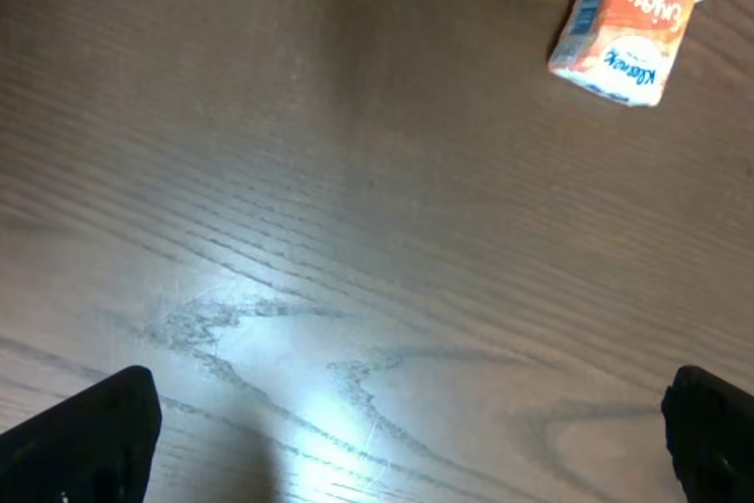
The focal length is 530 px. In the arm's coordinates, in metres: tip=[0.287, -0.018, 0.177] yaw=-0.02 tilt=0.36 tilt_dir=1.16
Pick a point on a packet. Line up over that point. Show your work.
Packet: at (616, 53)
Going straight down, the gripper lands at: (353, 232)
Error right in the picture ≈ 0.123 m
Error up in the picture ≈ 0.089 m
Picture right, in the arm's axes = (cos(yaw), sin(yaw)) = (cos(-0.02), sin(-0.02)) = (1.000, -0.020)
Picture up, in the arm's axes = (-sin(yaw), cos(yaw)) = (0.020, 1.000)
Move = error right × picture right + error up × picture up = 0.123 × (1.000, -0.020) + 0.089 × (0.020, 1.000) = (0.125, 0.087) m
Goal = tip + move = (0.287, -0.018) + (0.125, 0.087) = (0.412, 0.069) m
Length of the move = √(0.125² + 0.087²) = 0.152 m
Lined up to begin with (within 0.02 m)? 0.152 ≥ 0.02, so no
